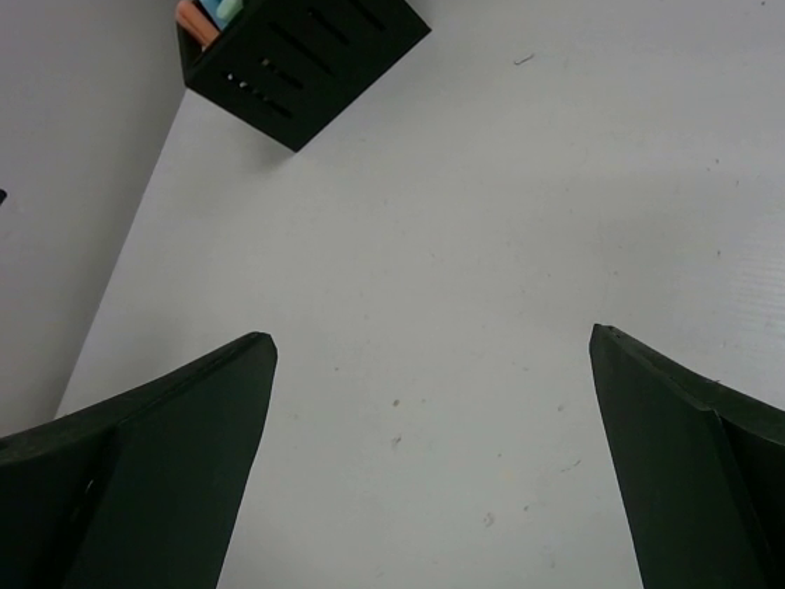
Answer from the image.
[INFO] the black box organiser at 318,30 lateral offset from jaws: Left by 108 mm.
